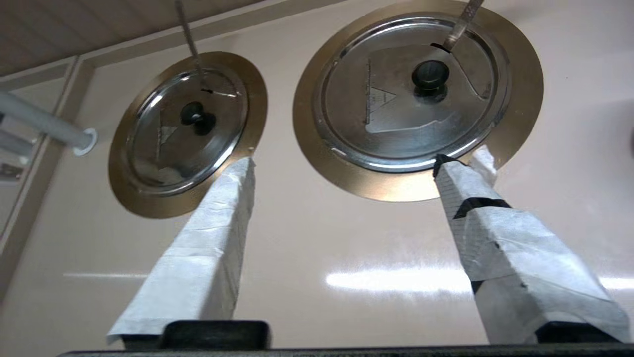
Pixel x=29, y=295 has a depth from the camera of 45.0 cm.
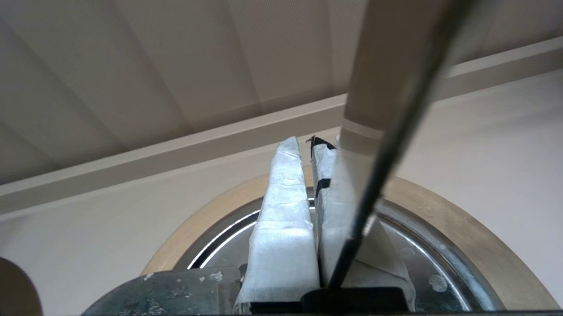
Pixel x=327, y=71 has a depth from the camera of 29.6 cm.
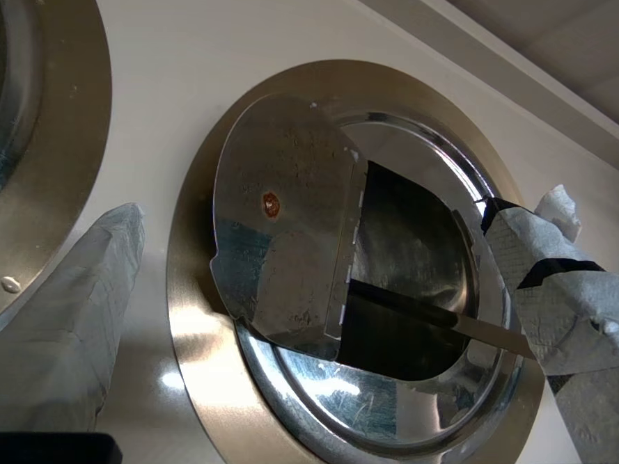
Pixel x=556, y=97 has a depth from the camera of 39.8 cm.
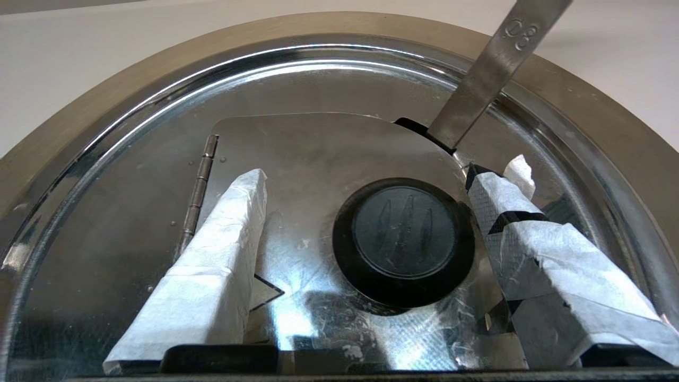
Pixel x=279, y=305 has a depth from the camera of 11.4 cm.
